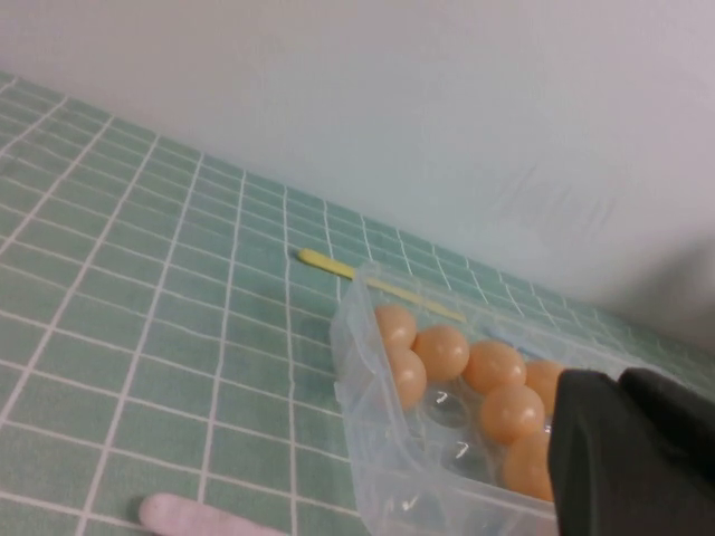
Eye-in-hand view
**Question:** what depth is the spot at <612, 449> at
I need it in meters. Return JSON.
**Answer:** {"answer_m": 0.085}

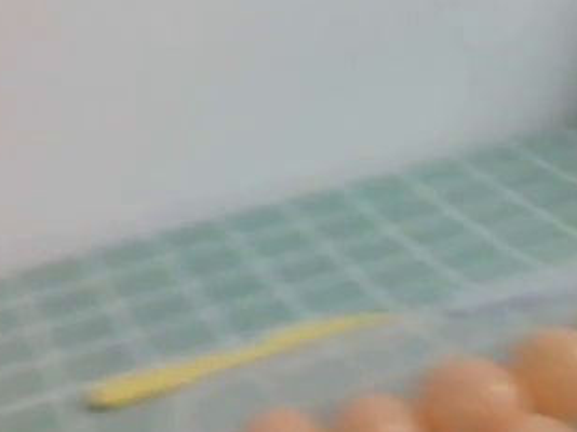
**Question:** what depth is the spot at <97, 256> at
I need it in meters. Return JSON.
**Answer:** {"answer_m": 0.702}

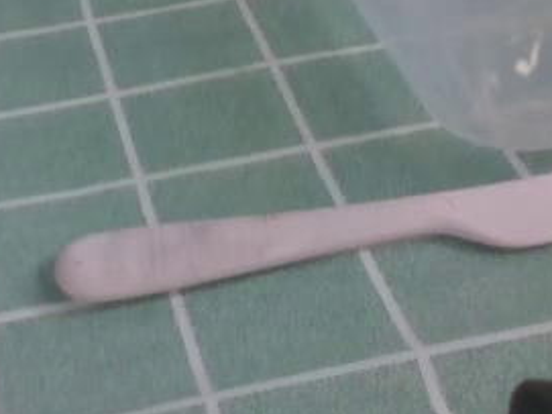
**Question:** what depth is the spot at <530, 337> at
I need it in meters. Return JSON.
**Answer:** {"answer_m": 0.287}

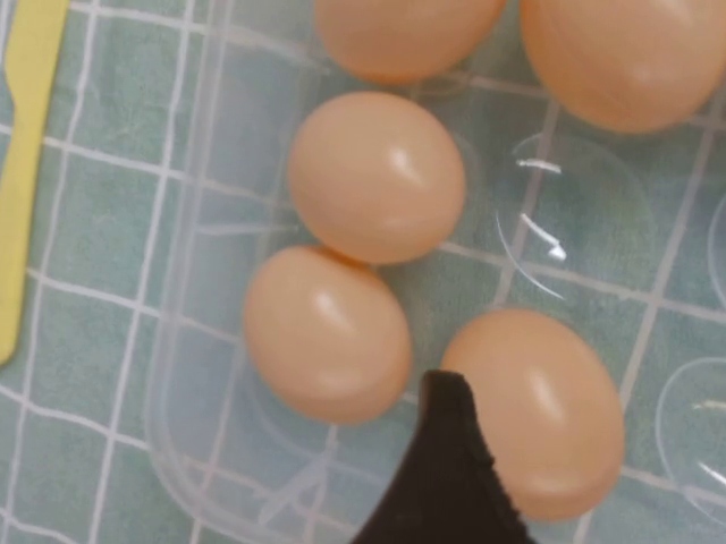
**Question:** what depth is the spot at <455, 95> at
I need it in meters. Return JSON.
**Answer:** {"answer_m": 0.194}

